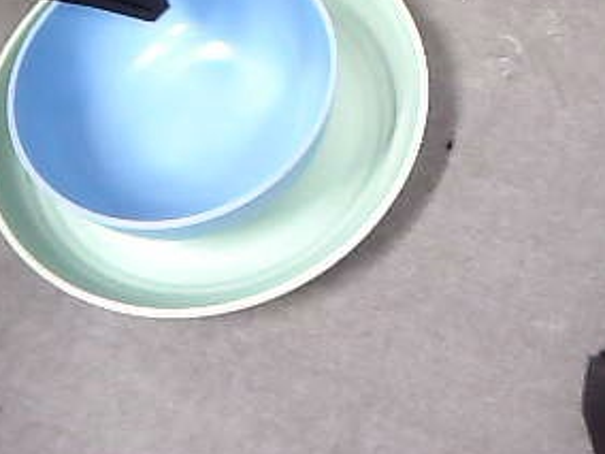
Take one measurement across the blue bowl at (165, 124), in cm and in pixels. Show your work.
True size ≈ 13.5 cm
Opposite edges: (31, 172), (323, 4)
Size in pixels = √((323 - 31)² + (172 - 4)²) = 337 px
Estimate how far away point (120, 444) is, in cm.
37.7
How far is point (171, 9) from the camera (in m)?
0.45
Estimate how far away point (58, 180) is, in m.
0.39
